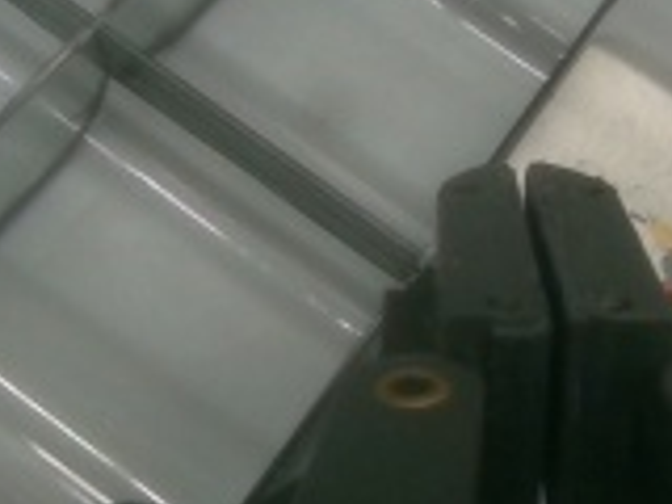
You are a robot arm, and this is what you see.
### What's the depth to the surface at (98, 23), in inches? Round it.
5 inches.

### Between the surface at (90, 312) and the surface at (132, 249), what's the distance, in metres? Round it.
0.01 metres.

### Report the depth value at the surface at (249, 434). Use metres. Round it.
0.15 metres.

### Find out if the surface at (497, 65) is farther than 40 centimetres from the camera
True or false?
False.

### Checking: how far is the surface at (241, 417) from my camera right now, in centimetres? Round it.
15 centimetres.

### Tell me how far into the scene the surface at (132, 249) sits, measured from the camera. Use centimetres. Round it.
15 centimetres.

